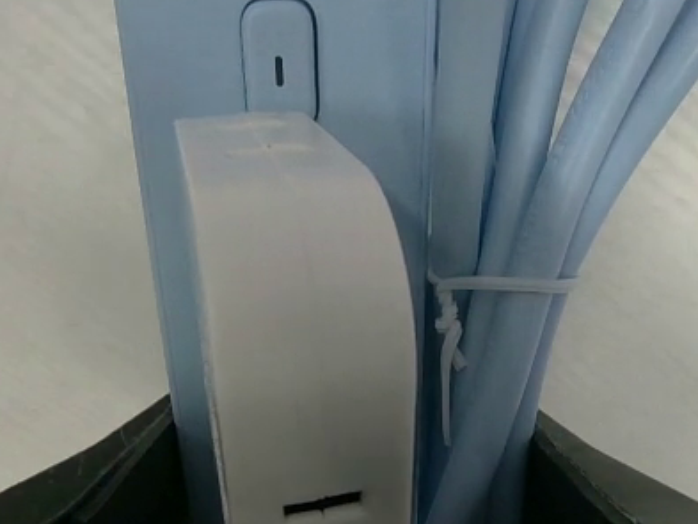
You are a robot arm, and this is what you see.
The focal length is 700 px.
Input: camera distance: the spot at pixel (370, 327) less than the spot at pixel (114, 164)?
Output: yes
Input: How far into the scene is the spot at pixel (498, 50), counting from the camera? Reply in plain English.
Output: I'd estimate 10.9 cm.
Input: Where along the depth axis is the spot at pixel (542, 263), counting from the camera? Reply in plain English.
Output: Estimated at 10.9 cm.
